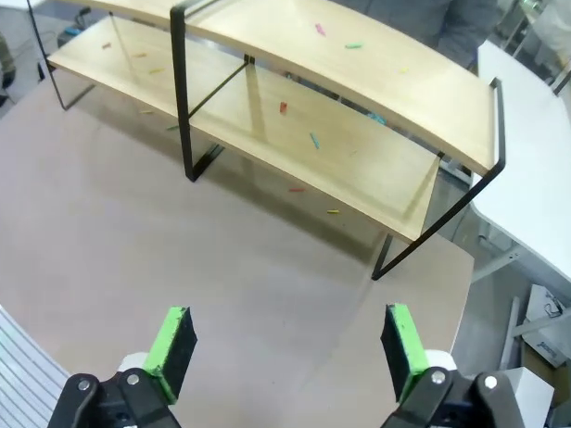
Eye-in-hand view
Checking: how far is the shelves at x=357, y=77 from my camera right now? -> It's 33.9 cm away.
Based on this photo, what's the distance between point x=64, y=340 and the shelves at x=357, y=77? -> Just about 58.7 cm.
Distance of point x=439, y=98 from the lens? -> Looks like 35.1 cm.
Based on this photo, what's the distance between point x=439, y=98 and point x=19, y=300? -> Best guess: 73.6 cm.
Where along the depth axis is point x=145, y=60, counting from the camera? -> Around 56.6 cm.
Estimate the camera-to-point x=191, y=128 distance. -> Somewhere near 50.6 cm.
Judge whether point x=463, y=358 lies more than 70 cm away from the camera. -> yes
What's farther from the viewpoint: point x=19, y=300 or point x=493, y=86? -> Point x=19, y=300 is more distant.
